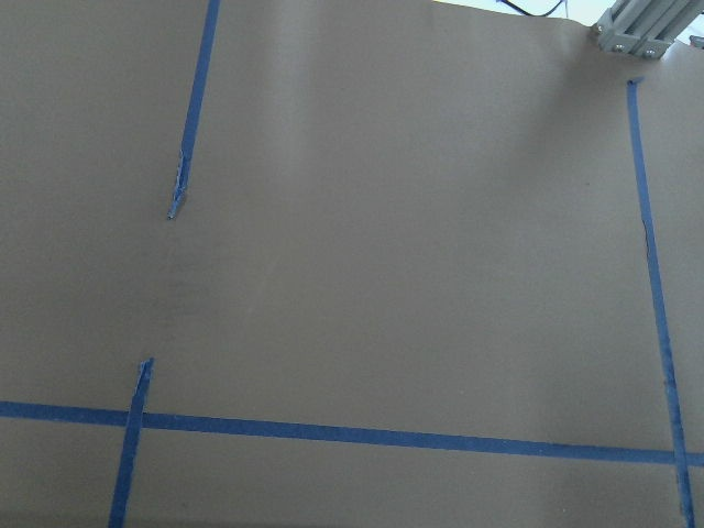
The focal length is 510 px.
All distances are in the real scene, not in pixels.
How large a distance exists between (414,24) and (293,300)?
28.9cm

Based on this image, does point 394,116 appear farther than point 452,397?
Yes

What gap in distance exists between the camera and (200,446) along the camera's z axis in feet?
1.12

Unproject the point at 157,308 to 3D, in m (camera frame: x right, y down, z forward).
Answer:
(-0.140, 0.030, 0.367)

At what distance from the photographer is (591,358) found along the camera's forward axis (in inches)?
15.84

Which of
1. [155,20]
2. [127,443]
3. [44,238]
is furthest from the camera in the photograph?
[155,20]

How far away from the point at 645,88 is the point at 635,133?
0.06 metres

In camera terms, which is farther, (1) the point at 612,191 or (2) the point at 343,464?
(1) the point at 612,191

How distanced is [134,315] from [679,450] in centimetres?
41.9

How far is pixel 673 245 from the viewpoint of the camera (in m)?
0.45

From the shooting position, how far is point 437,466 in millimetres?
361

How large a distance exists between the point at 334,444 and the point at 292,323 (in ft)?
0.30

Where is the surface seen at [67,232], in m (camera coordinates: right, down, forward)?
(-0.209, -0.025, 0.375)

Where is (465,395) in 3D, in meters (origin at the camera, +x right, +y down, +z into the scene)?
(0.084, 0.095, 0.379)

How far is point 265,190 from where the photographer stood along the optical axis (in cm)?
40.7

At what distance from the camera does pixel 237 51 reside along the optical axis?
443 mm

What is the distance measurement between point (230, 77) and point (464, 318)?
27.9cm

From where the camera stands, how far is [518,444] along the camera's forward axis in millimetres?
373

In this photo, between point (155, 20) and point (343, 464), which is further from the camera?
point (155, 20)

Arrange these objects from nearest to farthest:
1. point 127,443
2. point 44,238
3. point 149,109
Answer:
1. point 127,443
2. point 44,238
3. point 149,109

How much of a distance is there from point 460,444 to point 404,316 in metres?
0.10

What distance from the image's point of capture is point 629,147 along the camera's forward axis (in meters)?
0.47

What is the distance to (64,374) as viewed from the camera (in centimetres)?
34.5
